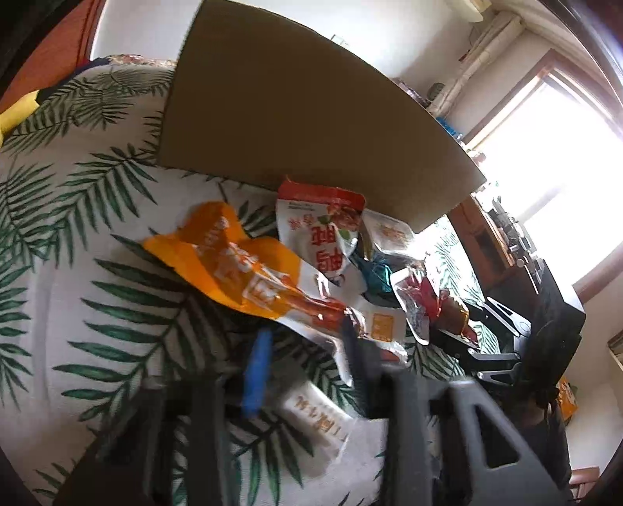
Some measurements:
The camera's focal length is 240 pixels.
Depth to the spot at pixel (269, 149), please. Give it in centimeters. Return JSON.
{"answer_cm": 15.2}
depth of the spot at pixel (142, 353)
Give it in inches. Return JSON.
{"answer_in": 3.3}
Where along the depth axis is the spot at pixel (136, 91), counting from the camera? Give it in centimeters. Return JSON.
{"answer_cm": 16.5}
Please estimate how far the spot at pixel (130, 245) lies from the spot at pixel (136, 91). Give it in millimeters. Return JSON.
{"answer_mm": 206}
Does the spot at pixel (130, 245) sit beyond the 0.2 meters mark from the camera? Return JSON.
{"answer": false}
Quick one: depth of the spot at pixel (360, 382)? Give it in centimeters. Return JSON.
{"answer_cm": 7.6}
